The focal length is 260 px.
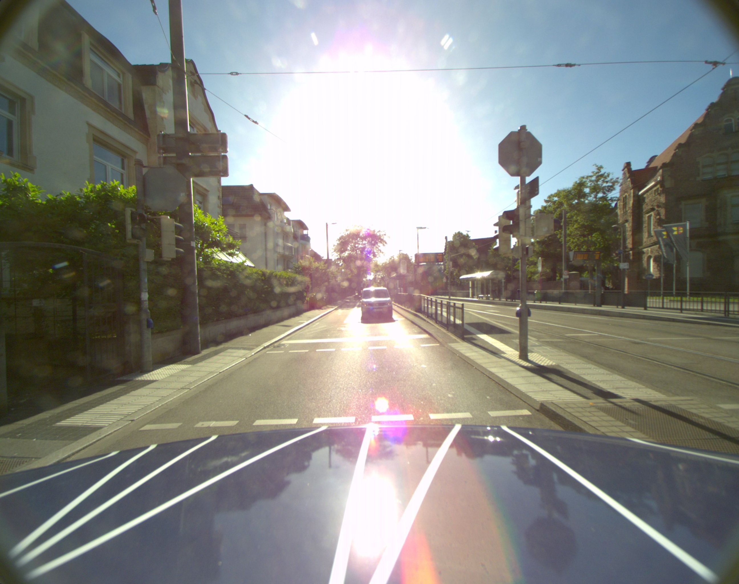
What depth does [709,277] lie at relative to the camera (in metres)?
25.3

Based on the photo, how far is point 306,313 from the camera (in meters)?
18.9

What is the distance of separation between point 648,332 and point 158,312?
13819 mm

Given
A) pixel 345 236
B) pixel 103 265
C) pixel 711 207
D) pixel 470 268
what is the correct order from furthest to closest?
pixel 470 268, pixel 345 236, pixel 711 207, pixel 103 265

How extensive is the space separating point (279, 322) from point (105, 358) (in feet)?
27.5

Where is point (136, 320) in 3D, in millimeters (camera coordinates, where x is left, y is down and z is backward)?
(4562, 493, -5041)

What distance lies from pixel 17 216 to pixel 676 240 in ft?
112

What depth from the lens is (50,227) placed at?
193 inches

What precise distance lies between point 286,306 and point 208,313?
24.5ft

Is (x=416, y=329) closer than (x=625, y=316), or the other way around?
(x=416, y=329)

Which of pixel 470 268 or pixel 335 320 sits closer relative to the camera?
pixel 335 320

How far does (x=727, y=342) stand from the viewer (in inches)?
269

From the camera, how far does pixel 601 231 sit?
3359cm

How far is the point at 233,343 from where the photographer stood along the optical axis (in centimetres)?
836

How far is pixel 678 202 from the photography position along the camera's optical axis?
2613 cm

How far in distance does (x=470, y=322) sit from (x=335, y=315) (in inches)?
429

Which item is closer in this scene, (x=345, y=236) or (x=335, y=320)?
(x=335, y=320)

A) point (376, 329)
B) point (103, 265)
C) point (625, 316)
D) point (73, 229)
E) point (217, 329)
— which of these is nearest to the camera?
point (103, 265)

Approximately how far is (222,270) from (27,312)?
3.87 m

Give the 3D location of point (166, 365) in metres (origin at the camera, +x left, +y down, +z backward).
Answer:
(4.64, 1.59, -5.88)

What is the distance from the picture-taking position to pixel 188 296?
625 cm

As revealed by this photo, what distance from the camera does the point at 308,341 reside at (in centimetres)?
899

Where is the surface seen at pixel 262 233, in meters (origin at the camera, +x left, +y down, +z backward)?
(10.07, -5.62, -24.02)
